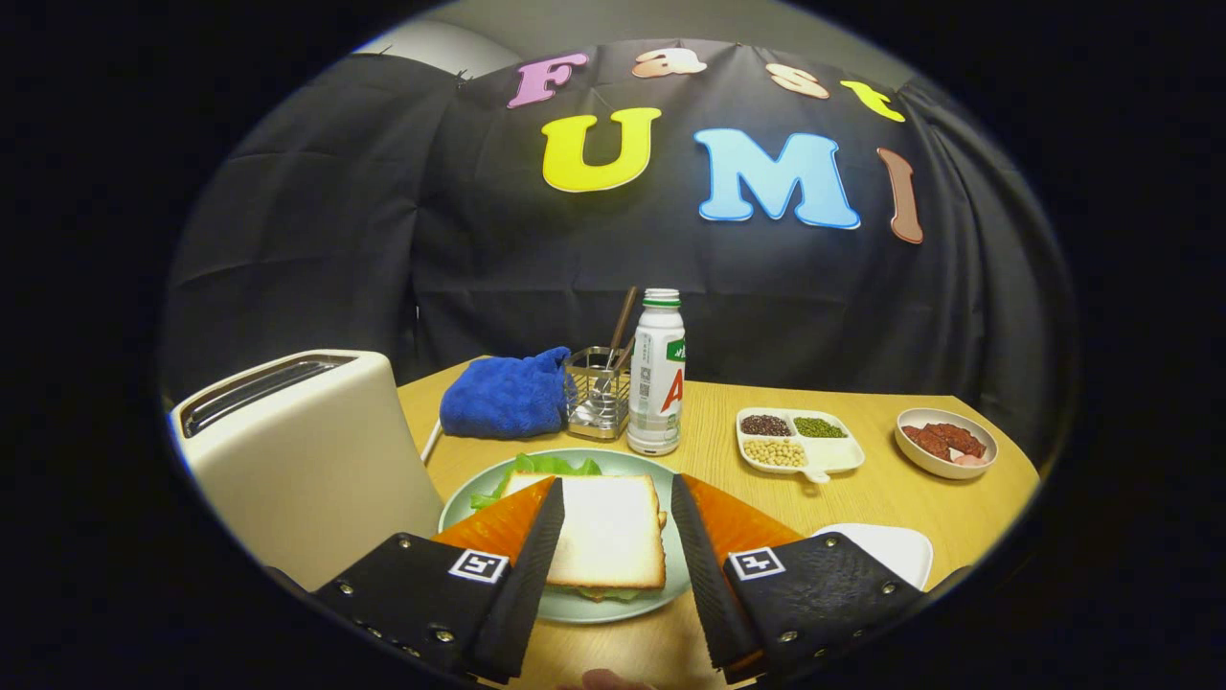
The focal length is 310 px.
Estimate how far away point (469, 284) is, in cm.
69.9
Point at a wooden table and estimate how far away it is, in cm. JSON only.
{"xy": [863, 498], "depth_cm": 20.0}
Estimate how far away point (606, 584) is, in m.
0.103
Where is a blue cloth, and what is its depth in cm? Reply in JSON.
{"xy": [507, 393], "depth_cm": 35.5}
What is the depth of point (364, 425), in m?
0.119
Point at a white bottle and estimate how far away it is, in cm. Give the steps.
Location: (657, 379)
Endpoints: (631, 370), (684, 373)
Apparent size = √((684 − 631)² + (373 − 370)²) = 53 px
Real size ≈ 5.1 cm
Distance = focal length × real size ÷ apparent size = 310 × 5.1 ÷ 53 = 29.8 cm
